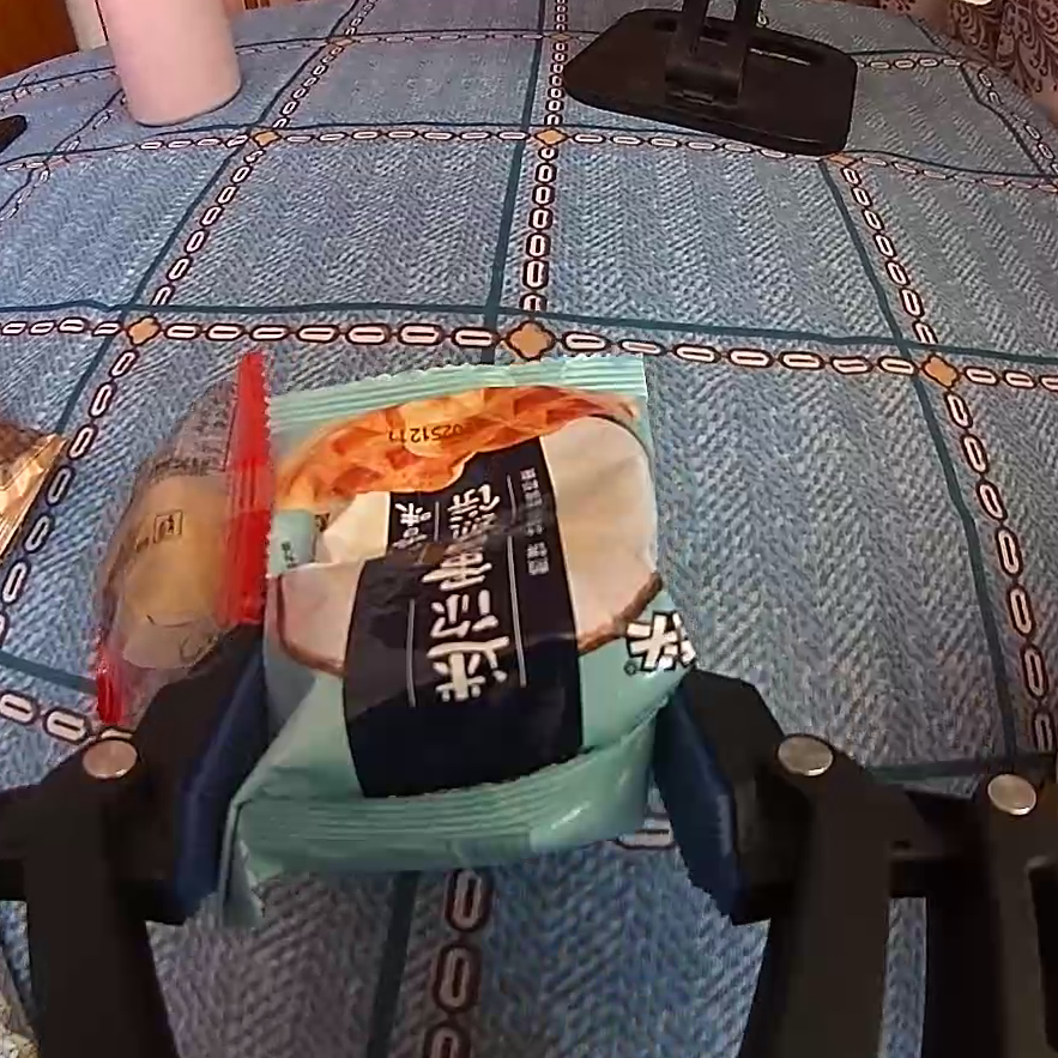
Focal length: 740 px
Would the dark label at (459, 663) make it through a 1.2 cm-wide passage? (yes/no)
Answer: No.
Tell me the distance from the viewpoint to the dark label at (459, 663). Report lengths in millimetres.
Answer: 83
